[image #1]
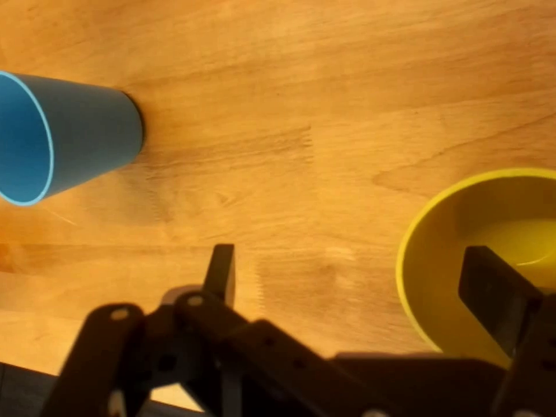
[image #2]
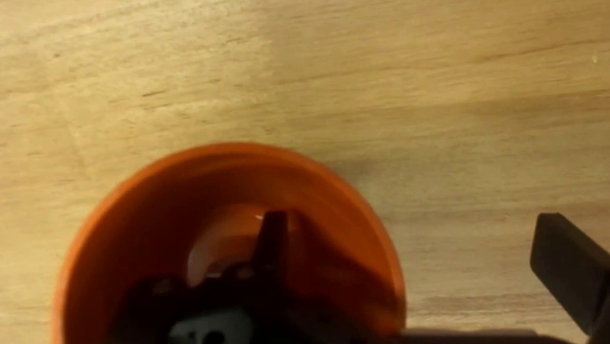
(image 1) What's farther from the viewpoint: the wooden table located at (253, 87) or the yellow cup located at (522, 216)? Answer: the wooden table
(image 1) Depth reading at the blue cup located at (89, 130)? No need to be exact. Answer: 25 centimetres
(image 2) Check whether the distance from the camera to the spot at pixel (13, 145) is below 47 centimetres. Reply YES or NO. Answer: YES
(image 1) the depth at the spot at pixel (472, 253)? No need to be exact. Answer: 15 centimetres
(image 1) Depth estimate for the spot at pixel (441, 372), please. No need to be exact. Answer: 9 centimetres
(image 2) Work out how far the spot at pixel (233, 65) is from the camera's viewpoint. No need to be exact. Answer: 20 centimetres
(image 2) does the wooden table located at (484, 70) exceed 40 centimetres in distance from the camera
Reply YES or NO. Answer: NO
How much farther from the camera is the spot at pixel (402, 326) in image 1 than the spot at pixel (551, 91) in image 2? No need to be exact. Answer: 8 centimetres
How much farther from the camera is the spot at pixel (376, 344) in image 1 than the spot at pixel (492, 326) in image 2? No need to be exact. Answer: 4 centimetres
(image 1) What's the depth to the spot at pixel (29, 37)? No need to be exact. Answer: 33 centimetres
